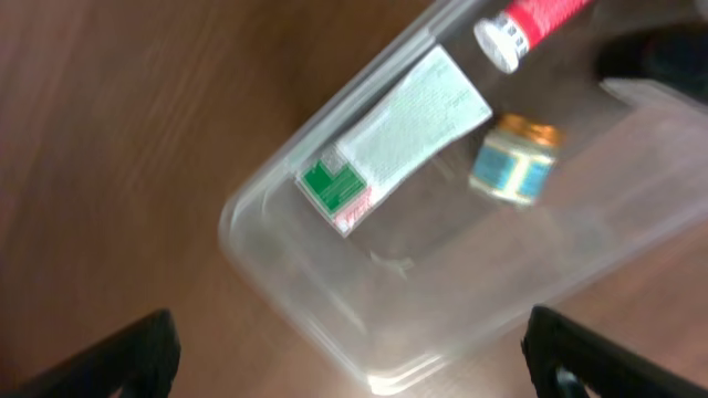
How wide is the jar where the fingers would close on it (mm)?
~38 mm
How far does the camera sit from the container seen at [402, 293] (mm)?
~282 mm
please estimate depth for the jar
Report lengths in mm.
~198 mm
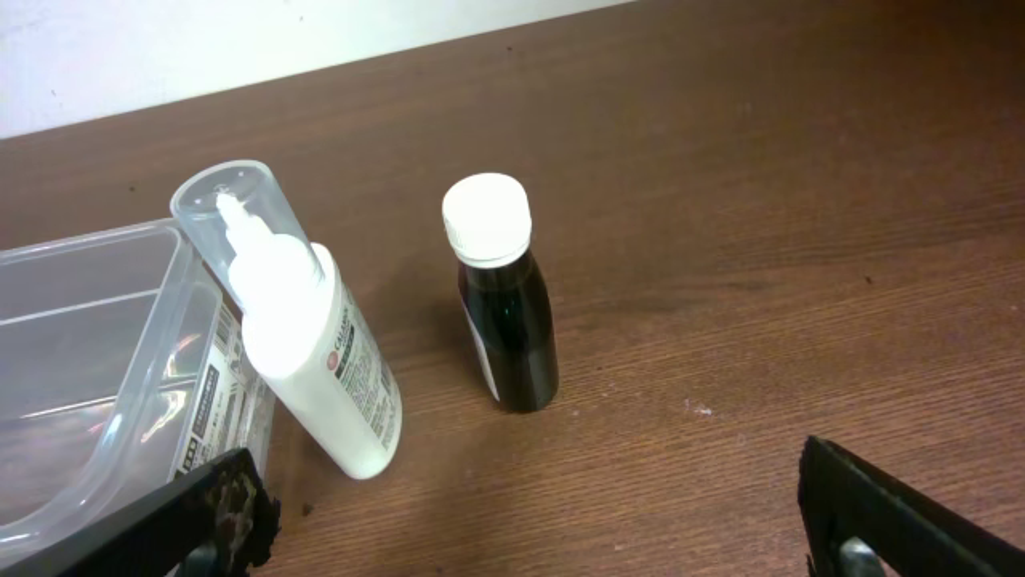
How wide is the white cap seen at [486, 209] where the fingers would close on it (mm)?
~29 mm
How far does the camera sit from the white cap seen at [486, 209] (mm)?
~178 mm
please estimate depth for the white bottle seen at [311, 347]
Report lengths in mm.
~168 mm
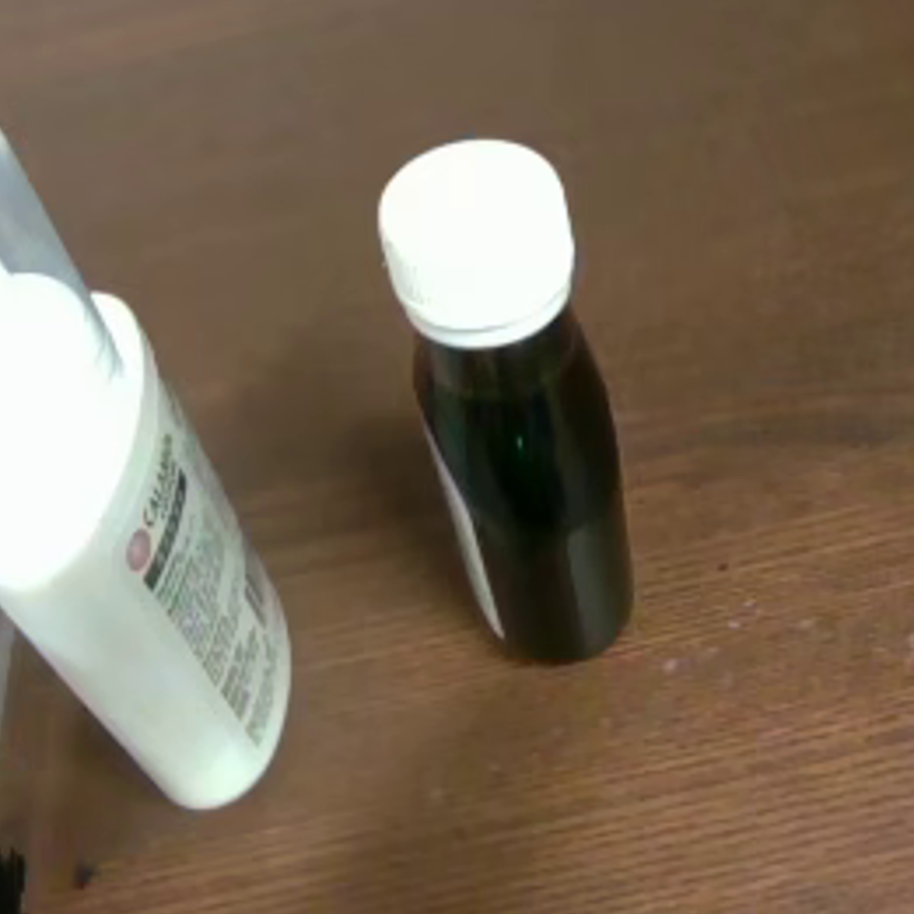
How far does the camera sit from the glossy dark bottle seen at [513, 397] (mm)?
~191 mm
please estimate depth for the white bottle seen at [92, 520]
Report lengths in mm.
~168 mm
